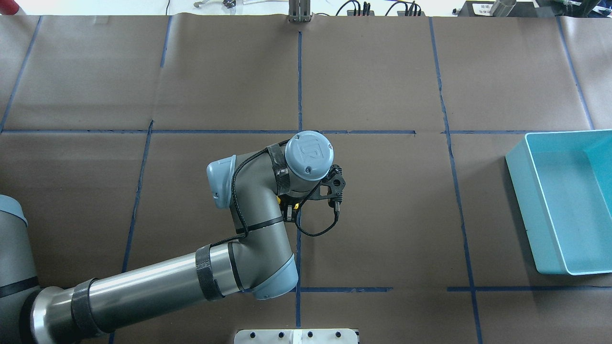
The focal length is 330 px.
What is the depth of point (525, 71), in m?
0.977
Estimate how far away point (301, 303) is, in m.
0.747
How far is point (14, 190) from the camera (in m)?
0.825
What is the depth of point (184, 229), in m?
0.800
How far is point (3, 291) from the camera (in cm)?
44.1
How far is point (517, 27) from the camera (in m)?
1.028
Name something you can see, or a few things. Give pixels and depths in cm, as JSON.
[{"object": "black box with metal cylinder", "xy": [482, 8], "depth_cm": 109.9}, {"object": "red fire extinguisher", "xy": [7, 7], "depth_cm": 114.1}, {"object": "aluminium frame post", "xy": [299, 11], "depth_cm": 99.2}]
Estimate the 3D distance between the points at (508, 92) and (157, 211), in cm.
100.0
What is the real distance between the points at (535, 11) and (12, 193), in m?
1.619
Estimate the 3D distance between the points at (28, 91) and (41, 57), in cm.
12.0
